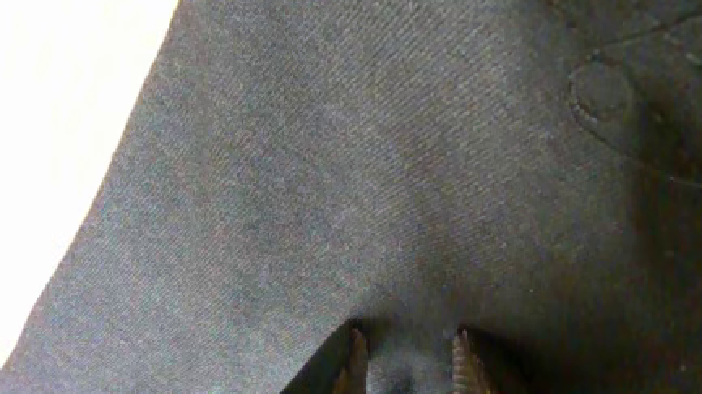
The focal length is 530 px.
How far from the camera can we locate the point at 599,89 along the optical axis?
6.4 centimetres

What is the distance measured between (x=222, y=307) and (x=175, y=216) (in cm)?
2.1

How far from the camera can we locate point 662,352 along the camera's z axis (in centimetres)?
7.6

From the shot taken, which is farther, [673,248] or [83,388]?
[83,388]

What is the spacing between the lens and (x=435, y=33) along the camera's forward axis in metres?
0.067

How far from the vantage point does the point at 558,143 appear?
6.9 centimetres

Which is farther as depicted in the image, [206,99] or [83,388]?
[83,388]

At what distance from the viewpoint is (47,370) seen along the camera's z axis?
0.148 meters

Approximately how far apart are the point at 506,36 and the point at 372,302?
5.3cm

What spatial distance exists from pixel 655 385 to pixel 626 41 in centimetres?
5.4

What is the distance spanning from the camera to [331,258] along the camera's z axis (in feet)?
0.310

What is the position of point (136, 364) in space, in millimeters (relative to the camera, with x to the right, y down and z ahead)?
(-49, 38, 131)

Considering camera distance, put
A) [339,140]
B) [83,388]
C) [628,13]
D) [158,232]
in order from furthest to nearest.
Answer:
[83,388] → [158,232] → [339,140] → [628,13]

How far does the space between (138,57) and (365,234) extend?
51 millimetres

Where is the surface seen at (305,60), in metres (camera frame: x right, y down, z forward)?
(-0.007, -0.021, 0.079)

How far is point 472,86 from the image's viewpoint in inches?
2.71

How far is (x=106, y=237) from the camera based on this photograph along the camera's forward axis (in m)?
0.116

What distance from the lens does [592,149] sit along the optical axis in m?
0.068

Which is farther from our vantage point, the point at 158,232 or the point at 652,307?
the point at 158,232

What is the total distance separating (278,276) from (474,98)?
2.06 inches

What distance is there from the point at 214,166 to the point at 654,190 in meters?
0.071

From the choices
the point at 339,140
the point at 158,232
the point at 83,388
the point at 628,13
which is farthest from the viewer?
the point at 83,388

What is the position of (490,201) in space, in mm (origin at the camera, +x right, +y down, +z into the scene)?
(21, 1, 76)
